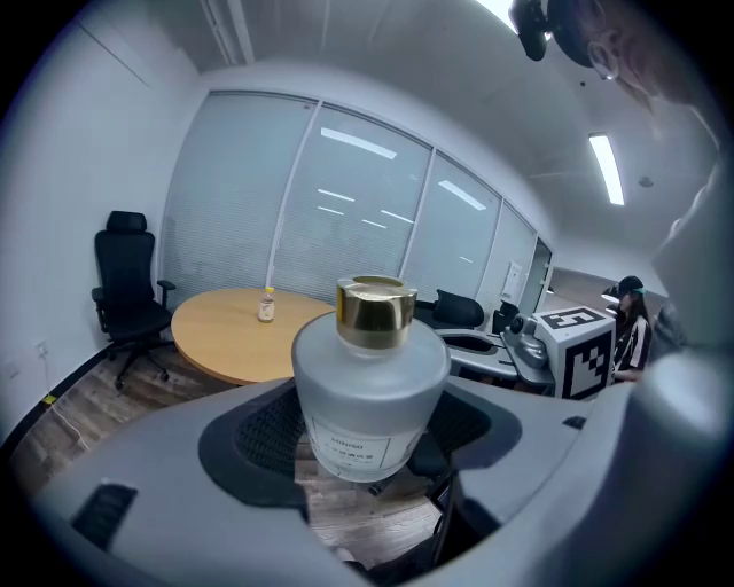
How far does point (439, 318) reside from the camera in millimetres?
794

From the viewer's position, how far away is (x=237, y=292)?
3.254 ft

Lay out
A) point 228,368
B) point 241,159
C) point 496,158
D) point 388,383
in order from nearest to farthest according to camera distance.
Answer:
point 388,383
point 228,368
point 241,159
point 496,158

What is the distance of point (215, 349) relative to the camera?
46.5cm

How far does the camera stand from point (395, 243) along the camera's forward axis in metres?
1.465

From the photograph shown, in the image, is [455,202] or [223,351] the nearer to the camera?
[223,351]

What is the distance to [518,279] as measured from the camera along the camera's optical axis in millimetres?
2072

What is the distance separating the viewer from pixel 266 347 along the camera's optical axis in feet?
1.917

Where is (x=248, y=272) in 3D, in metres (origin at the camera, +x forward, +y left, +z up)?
(1.209, 0.933, 0.170)

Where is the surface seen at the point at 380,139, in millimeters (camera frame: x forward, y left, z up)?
(1184, -115, 1318)

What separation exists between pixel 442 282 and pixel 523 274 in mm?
1649

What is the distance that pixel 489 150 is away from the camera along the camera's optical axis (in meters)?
1.433

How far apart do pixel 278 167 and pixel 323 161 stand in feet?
1.169

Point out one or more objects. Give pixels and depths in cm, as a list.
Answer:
- gold cap [375, 311]: 4.9 cm

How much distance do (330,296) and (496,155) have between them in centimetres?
252.5

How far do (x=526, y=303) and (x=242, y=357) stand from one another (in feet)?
12.043

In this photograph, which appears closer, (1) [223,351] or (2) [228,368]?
(2) [228,368]

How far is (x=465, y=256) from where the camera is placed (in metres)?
1.694
